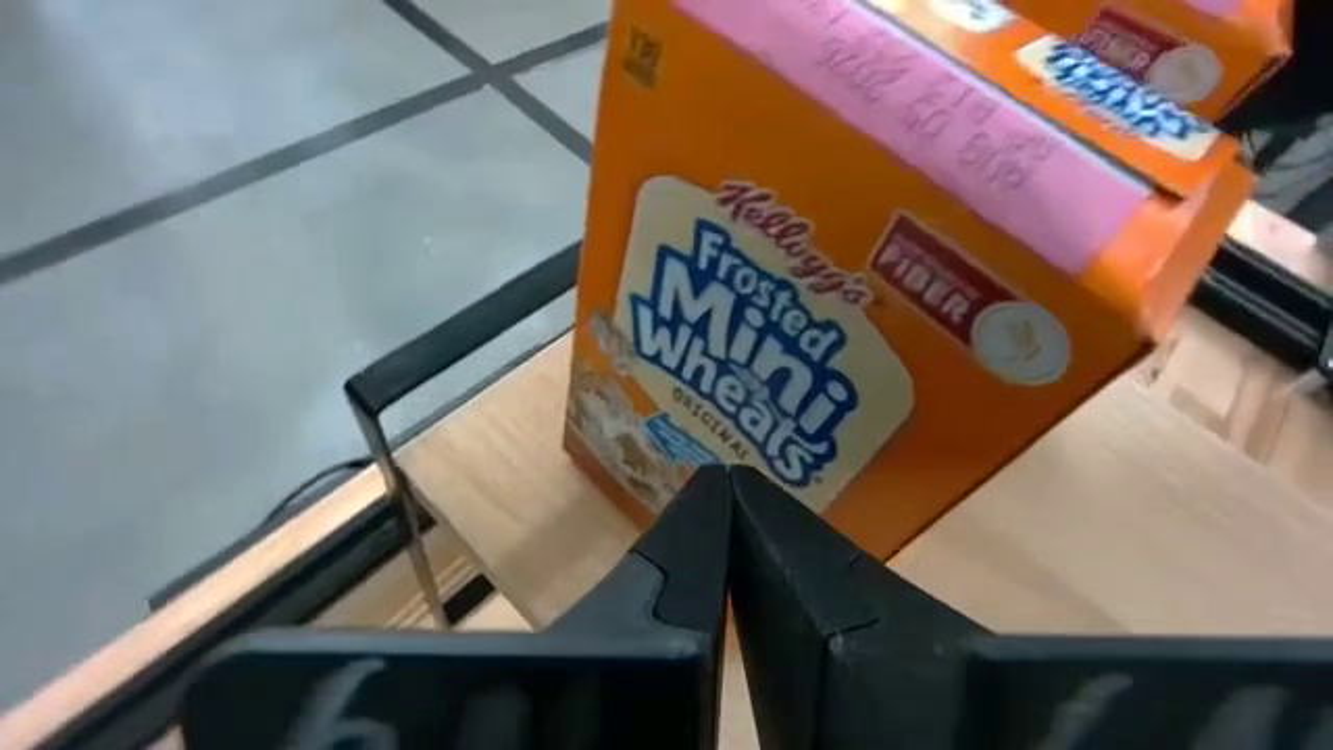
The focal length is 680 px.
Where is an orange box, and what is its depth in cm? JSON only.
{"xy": [900, 246], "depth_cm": 7.8}
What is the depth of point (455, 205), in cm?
158.4
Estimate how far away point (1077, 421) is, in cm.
22.2
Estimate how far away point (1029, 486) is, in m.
0.20
